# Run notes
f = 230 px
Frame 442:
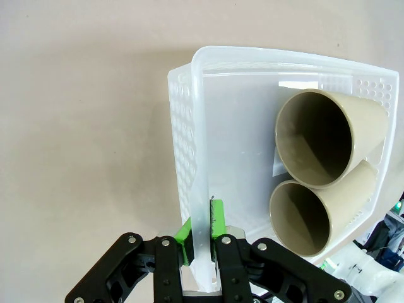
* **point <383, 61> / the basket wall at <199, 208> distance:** 406 mm
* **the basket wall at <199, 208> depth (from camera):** 125 mm
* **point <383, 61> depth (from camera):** 284 mm
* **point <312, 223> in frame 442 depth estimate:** 229 mm
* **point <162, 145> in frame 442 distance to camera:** 201 mm
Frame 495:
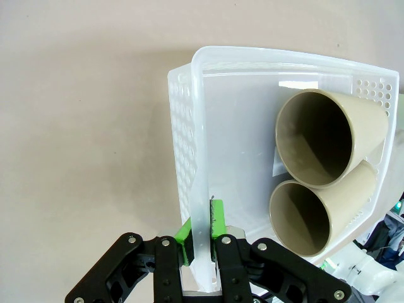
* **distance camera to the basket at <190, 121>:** 118 mm
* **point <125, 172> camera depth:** 196 mm
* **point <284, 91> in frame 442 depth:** 218 mm
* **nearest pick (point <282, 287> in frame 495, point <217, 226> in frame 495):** point <282, 287> in frame 495
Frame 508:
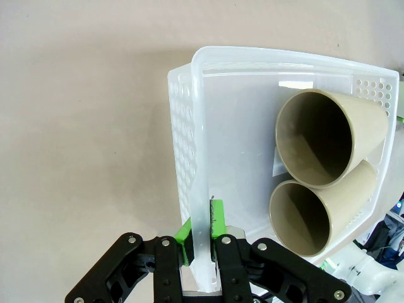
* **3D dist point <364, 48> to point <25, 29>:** 418 mm
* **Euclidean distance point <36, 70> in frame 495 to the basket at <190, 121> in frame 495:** 138 mm
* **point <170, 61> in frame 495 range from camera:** 179 mm
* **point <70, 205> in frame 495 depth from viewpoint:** 186 mm
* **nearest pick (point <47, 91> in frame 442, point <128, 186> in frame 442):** point <47, 91> in frame 442
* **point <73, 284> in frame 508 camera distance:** 212 mm
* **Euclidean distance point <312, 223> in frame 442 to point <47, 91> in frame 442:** 291 mm
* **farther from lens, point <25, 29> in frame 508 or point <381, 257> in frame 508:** point <381, 257> in frame 508
